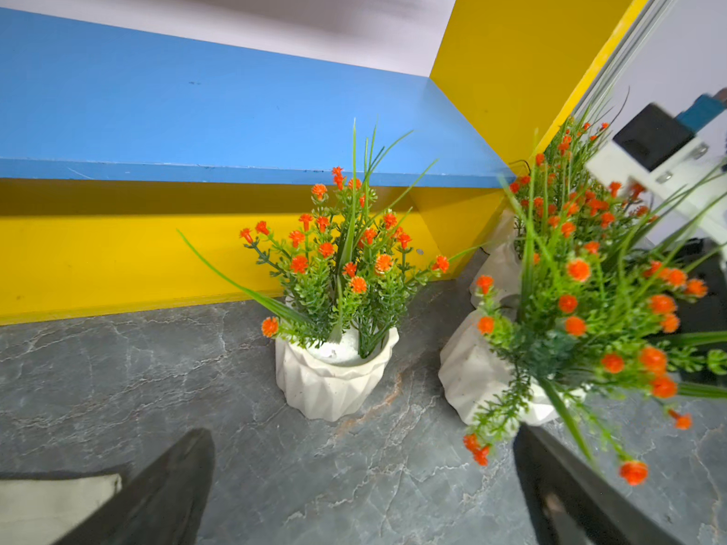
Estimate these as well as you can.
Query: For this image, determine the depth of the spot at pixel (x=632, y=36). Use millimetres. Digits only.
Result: 653
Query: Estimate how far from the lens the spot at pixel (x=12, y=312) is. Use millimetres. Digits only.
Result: 237
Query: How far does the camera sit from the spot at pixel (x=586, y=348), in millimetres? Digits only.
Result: 163
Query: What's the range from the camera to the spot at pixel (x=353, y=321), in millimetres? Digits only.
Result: 215
